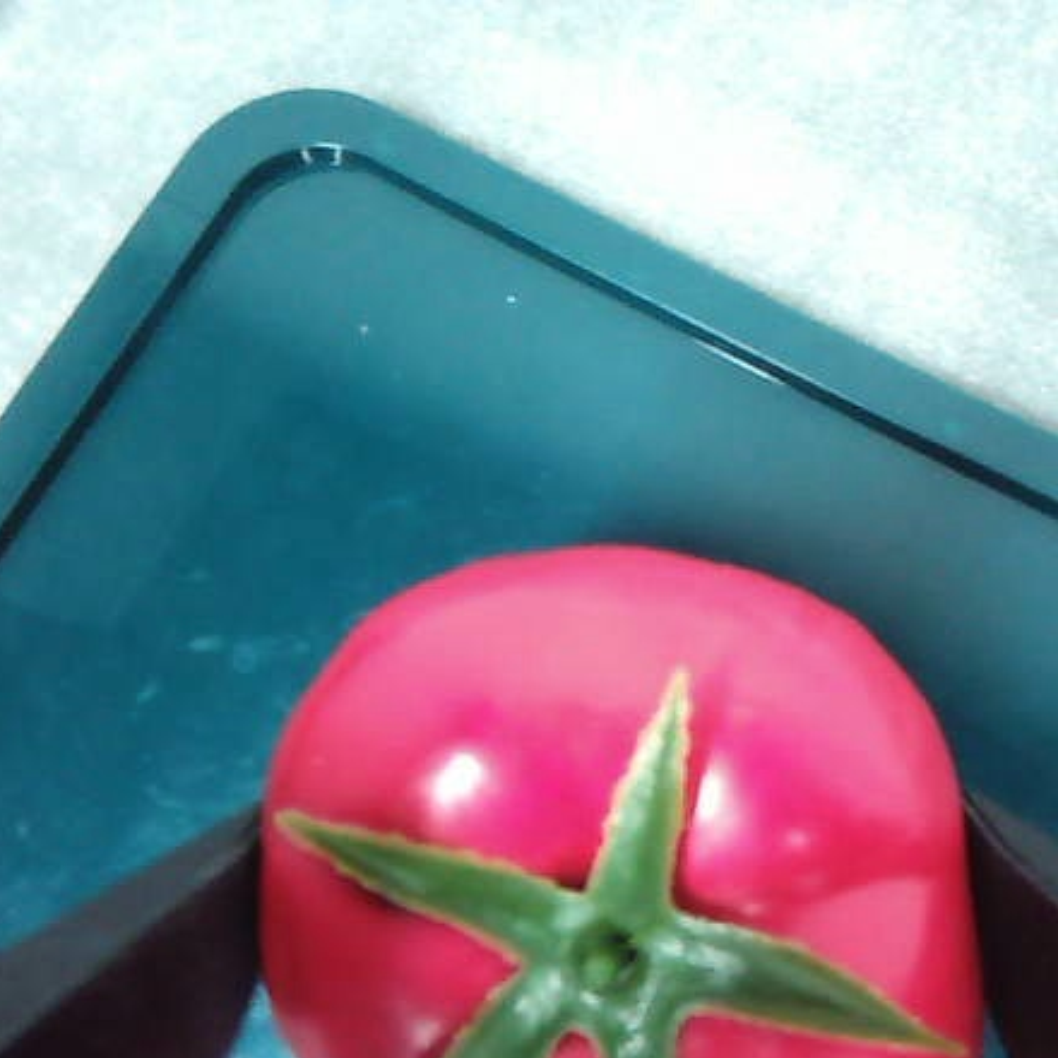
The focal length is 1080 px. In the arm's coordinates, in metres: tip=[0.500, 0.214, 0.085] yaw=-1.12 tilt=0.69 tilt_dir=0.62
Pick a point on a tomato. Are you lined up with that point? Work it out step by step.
Tomato: at (611, 842)
Spot straight below the gripper: (626, 834)
Offset right in the picture ≈ 0.002 m
Offset up in the picture ≈ -0.003 m
Picture right, in the arm's axes = (cos(yaw), sin(yaw)) = (cos(-1.12), sin(-1.12)) = (0.436, -0.900)
Picture up, in the arm's axes = (-sin(yaw), cos(yaw)) = (0.900, 0.436)
Move = offset right × picture right + offset up × picture up = 0.002 × (0.436, -0.900) + (-0.003) × (0.900, 0.436) = (-0.002, -0.003) m
New position = tip + move = (0.500, 0.214) + (-0.002, -0.003) = (0.498, 0.211) m
Distance to move = √((-0.002)² + (-0.003)²) = 0.004 m
Lined up (within 0.02 m)? 0.004 < 0.02, so yes
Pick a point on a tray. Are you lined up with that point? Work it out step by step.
Tray: at (193, 482)
Spot straight below the gripper: (626, 834)
Offset right in the picture ≈ -0.076 m
Offset up in the picture ≈ 0.059 m
Picture right, in the arm's axes = (cos(yaw), sin(yaw)) = (cos(-1.12), sin(-1.12)) = (0.436, -0.900)
Picture up, in the arm's axes = (-sin(yaw), cos(yaw)) = (0.900, 0.436)
Move = offset right × picture right + offset up × picture up = -0.076 × (0.436, -0.900) + 0.059 × (0.900, 0.436) = (0.020, 0.094) m
New position = tip + move = (0.500, 0.214) + (0.020, 0.094) = (0.520, 0.308) m
Distance to move = √(0.020² + 0.094²) = 0.096 m
Lined up (within 0.02 m)? 0.096 ≥ 0.02, so no
